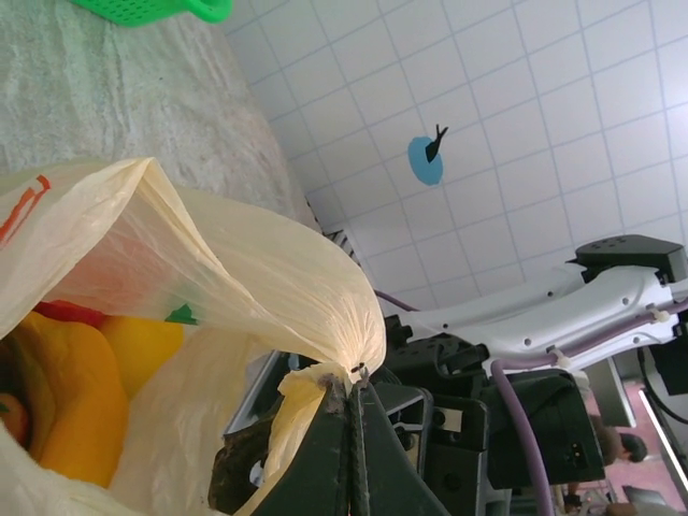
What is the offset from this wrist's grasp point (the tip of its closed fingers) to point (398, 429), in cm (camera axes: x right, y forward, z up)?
(2.0, 6.8, -3.3)

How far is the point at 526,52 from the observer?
1.910 ft

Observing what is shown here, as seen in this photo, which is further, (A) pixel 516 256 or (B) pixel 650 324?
(A) pixel 516 256

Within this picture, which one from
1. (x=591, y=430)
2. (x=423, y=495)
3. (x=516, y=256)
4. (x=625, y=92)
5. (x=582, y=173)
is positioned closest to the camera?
(x=423, y=495)

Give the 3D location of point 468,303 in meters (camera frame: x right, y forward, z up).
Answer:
(0.130, 0.438, -0.045)

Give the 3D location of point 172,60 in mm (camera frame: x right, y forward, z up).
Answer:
(-190, 465, 222)

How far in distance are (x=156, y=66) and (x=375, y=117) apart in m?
0.340

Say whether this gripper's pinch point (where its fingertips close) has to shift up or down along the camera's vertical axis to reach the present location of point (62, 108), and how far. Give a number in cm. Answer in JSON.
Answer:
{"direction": "up", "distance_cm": 15.2}

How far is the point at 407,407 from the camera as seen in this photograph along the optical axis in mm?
168

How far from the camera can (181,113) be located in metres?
0.453

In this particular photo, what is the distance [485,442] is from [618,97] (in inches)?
23.86

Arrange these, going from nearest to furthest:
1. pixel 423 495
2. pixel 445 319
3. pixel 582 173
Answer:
pixel 423 495 < pixel 445 319 < pixel 582 173

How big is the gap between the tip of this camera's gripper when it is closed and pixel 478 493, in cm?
11.1

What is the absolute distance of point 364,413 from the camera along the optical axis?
0.249ft

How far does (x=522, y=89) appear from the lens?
0.606 metres

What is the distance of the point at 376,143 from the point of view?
2.260ft

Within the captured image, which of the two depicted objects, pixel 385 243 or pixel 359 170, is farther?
pixel 385 243

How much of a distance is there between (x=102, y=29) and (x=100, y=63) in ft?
0.134

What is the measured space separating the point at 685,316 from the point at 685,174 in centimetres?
37.9

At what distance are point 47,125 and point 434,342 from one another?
334mm

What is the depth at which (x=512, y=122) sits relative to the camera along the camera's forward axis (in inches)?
24.76

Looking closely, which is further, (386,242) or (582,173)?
(386,242)

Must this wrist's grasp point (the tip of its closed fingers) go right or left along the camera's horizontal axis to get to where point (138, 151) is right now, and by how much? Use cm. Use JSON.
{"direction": "left", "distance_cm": 18.9}

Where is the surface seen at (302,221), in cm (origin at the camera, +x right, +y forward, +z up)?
(-6.1, 63.9, 5.8)

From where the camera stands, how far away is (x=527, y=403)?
0.226 meters

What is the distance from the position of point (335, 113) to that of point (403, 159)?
13.3 centimetres

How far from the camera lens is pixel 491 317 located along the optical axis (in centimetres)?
41.1
